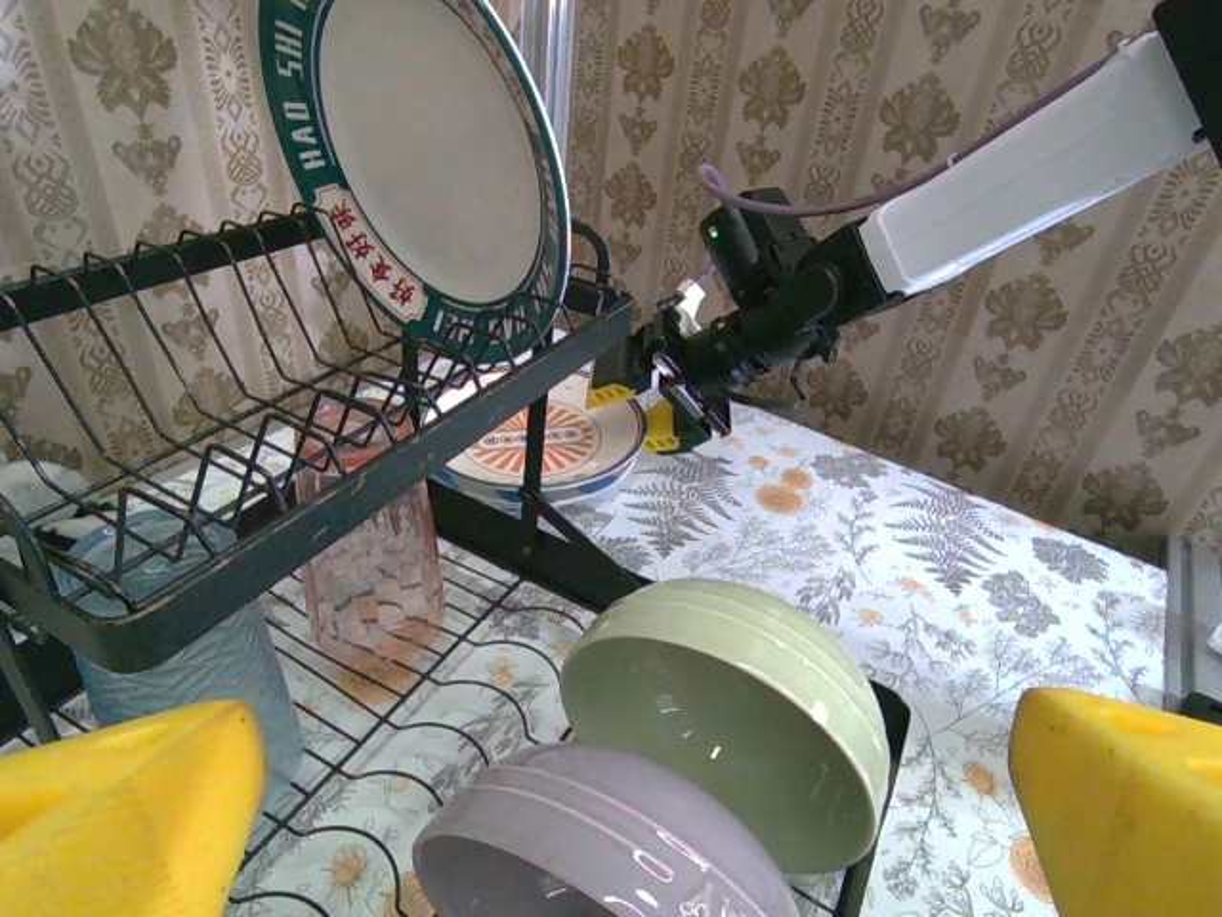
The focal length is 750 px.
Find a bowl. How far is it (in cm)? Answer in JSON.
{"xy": [569, 830], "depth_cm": 22.5}
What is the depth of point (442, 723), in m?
0.437
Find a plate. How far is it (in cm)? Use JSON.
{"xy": [413, 132], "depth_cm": 35.1}
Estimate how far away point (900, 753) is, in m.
0.390
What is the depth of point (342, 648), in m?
0.455
